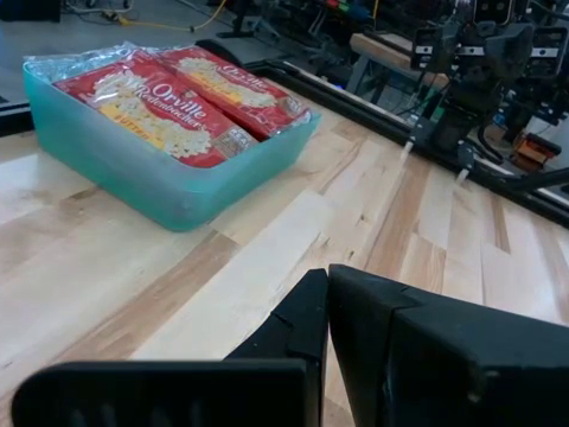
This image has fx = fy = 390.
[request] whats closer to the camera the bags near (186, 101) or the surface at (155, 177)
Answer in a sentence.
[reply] The surface at (155, 177) is nearer.
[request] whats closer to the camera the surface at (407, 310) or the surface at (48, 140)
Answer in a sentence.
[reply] The surface at (407, 310) is nearer.
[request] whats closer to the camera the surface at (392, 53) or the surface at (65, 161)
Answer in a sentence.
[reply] The surface at (65, 161) is nearer.
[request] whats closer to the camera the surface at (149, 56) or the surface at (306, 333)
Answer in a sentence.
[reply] The surface at (306, 333) is nearer.
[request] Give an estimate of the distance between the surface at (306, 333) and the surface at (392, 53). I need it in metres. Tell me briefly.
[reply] roughly 2.277 m
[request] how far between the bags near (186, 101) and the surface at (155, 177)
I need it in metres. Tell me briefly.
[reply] About 0.103 m.
